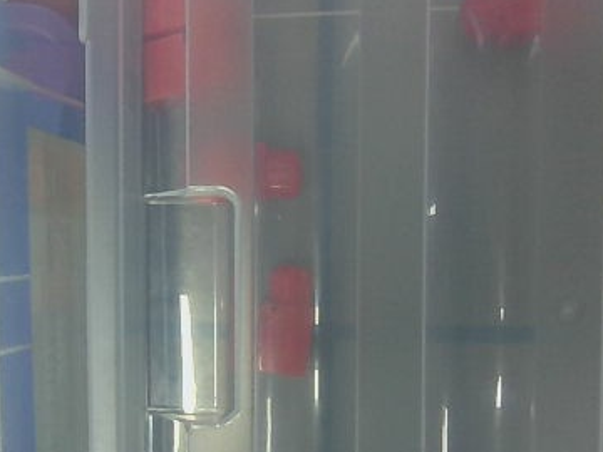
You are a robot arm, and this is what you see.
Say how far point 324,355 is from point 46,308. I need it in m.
approx. 0.179m
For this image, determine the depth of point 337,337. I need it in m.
approx. 0.444m
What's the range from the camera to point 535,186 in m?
approx. 0.446m
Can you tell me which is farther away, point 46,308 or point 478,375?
point 478,375
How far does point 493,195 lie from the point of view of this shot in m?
approx. 0.446m
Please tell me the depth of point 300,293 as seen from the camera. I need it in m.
approx. 0.443m
